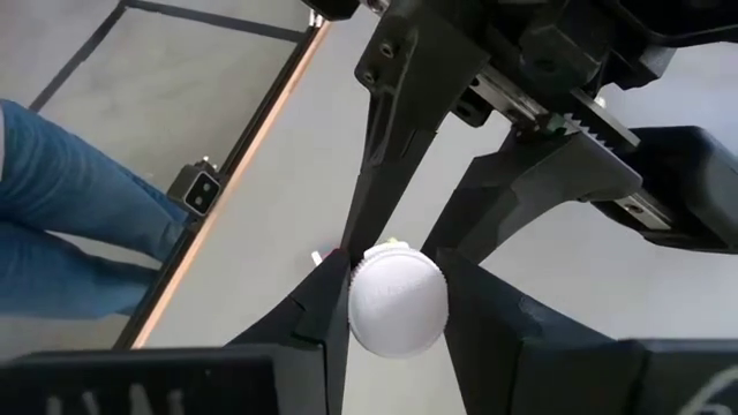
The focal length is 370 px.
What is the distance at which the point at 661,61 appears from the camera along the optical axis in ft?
0.347

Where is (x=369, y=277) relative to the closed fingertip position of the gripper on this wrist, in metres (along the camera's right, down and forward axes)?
(-0.010, -0.002, -0.020)

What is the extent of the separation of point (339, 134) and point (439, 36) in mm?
398

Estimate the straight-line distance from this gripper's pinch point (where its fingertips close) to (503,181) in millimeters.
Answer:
40

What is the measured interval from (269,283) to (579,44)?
0.374m

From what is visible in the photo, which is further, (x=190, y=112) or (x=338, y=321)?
(x=190, y=112)

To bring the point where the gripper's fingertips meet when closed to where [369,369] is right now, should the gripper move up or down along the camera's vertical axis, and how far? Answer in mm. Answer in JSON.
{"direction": "down", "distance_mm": 139}

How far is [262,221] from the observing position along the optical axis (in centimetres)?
44.2

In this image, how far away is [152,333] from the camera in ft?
1.311

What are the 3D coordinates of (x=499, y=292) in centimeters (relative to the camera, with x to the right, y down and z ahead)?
(2.7, 1.8, 7.7)

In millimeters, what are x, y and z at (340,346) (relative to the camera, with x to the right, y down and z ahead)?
(-5, 28, 75)

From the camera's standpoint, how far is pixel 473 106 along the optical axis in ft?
0.487

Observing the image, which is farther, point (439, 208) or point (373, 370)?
point (439, 208)

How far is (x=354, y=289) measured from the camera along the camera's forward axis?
3.50 inches

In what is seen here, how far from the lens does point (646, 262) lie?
1.245 feet

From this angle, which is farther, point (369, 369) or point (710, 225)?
point (369, 369)

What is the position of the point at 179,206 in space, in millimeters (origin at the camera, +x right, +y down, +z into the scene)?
(-215, 0, 427)

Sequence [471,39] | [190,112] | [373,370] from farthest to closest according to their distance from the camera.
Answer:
[190,112]
[373,370]
[471,39]

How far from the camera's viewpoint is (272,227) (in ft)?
1.436

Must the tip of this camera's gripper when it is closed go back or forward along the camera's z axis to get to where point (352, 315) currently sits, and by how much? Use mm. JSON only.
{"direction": "back", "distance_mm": 21}

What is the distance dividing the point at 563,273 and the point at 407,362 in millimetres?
183

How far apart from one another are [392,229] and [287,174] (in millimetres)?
150

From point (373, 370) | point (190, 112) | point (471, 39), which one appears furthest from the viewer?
point (190, 112)

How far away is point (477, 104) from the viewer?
148mm

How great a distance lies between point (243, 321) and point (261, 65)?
1.690 metres

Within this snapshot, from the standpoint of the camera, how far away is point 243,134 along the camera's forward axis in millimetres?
504

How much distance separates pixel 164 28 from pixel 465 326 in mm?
2460
